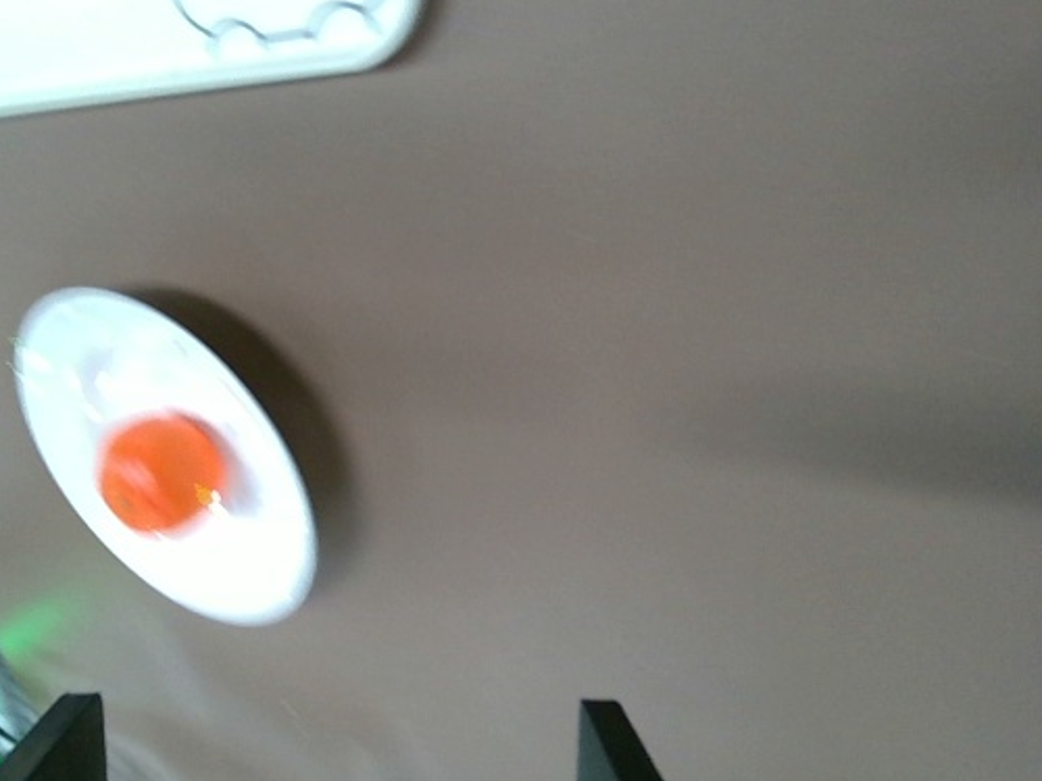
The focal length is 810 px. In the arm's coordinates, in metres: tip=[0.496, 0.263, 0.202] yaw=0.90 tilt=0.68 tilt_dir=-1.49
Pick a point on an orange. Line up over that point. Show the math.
Orange: pixel (161, 463)
Going straight down, the gripper lands at: (641, 326)
Error right in the image ≈ -0.242 m
Error up in the image ≈ -0.122 m
Image right, in the arm's axes = (cos(yaw), sin(yaw)) = (cos(0.90), sin(0.90)) = (0.622, 0.783)
Image up, in the arm's axes = (-sin(yaw), cos(yaw)) = (-0.783, 0.622)
Move = error right * image right + error up * image up = -0.242 * (0.622, 0.783) + (-0.122) * (-0.783, 0.622) = (-0.055, -0.265) m
New position = tip + move = (0.496, 0.263) + (-0.055, -0.265) = (0.441, -0.002) m
Distance to move = sqrt((-0.055)^2 + (-0.265)^2) = 0.271 m
Lined up to begin with (within 0.02 m)? 0.271 >= 0.02, so no
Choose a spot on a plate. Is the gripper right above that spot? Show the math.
Plate: pixel (107, 363)
Going straight down, the gripper lands at: (641, 326)
Error right in the image ≈ -0.306 m
Error up in the image ≈ -0.089 m
Image right, in the arm's axes = (cos(yaw), sin(yaw)) = (cos(0.90), sin(0.90)) = (0.622, 0.783)
Image up, in the arm's axes = (-sin(yaw), cos(yaw)) = (-0.783, 0.622)
Move = error right * image right + error up * image up = -0.306 * (0.622, 0.783) + (-0.089) * (-0.783, 0.622) = (-0.121, -0.295) m
New position = tip + move = (0.496, 0.263) + (-0.121, -0.295) = (0.375, -0.032) m
Distance to move = sqrt((-0.121)^2 + (-0.295)^2) = 0.319 m
Lined up (within 0.02 m)? 0.319 >= 0.02, so no
